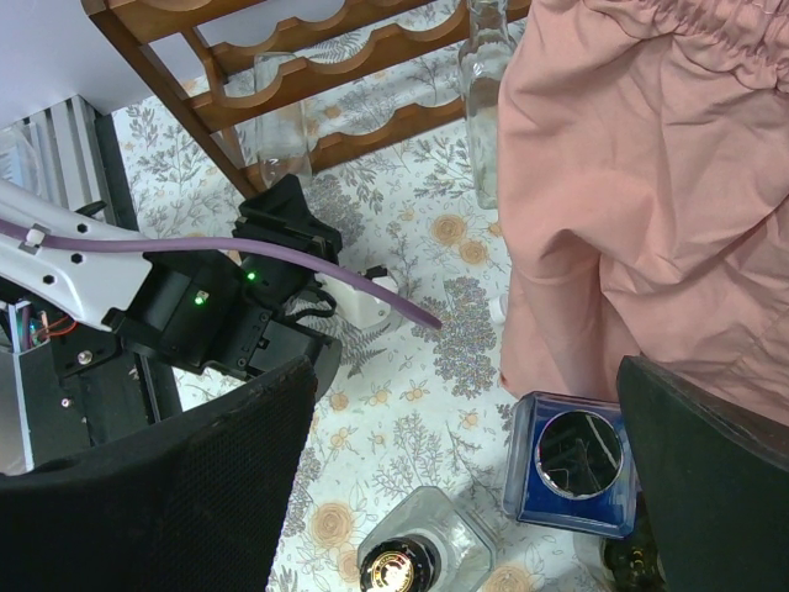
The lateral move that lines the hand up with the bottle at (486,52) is 1.3 cm to the right.
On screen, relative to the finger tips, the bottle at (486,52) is higher.
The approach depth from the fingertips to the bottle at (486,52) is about 34.9 cm.
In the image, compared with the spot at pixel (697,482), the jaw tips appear higher.
